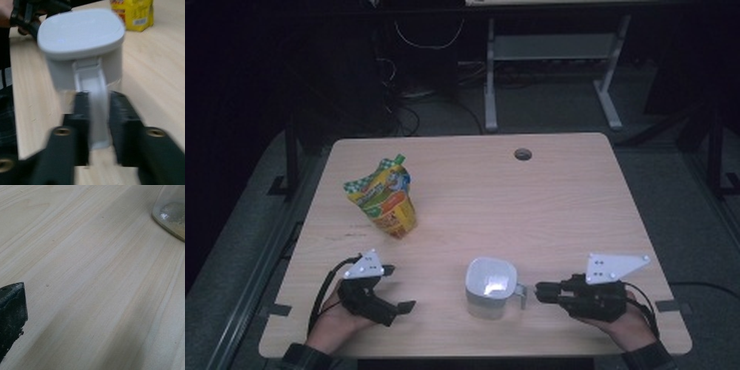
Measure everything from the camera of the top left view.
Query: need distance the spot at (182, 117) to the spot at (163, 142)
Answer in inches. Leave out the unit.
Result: 6.6
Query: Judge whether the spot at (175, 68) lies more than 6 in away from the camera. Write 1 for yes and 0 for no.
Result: 1
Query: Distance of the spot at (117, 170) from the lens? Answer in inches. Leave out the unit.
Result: 6.7
